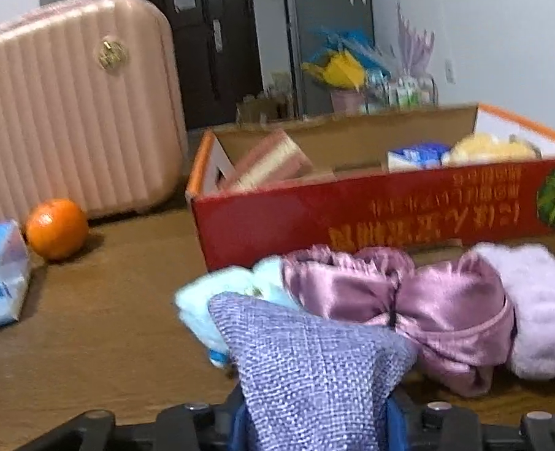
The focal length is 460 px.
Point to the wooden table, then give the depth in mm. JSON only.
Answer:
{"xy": [78, 354], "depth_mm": 271}

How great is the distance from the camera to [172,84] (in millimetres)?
496

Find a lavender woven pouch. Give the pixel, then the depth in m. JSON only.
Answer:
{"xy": [317, 379], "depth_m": 0.119}

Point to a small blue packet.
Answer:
[418, 156]

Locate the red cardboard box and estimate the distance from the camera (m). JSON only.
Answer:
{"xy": [384, 219], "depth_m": 0.311}

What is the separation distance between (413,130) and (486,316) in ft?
1.215

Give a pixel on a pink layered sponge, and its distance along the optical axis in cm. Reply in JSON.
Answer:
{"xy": [271, 161], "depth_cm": 33.8}

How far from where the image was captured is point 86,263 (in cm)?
39.5

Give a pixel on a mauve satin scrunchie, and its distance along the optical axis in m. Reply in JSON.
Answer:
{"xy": [421, 305], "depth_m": 0.187}

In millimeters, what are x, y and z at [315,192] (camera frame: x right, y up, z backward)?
(24, 22, -298)

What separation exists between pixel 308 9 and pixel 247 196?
2768mm

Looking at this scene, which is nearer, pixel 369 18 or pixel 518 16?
pixel 518 16

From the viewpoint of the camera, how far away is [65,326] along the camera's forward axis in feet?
0.996

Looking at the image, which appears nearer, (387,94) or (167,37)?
(167,37)

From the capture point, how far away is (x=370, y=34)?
2.795 metres

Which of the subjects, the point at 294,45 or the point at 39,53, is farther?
the point at 294,45

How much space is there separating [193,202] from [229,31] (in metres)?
4.493

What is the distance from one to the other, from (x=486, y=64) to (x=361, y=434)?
5.330ft

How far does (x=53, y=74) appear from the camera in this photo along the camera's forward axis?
0.406 meters

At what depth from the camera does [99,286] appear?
0.351 meters

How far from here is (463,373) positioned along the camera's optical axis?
0.604 feet

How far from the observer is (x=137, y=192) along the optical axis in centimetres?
46.5

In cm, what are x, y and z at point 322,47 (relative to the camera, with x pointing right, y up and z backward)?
(26.2, 111.4, -271.0)
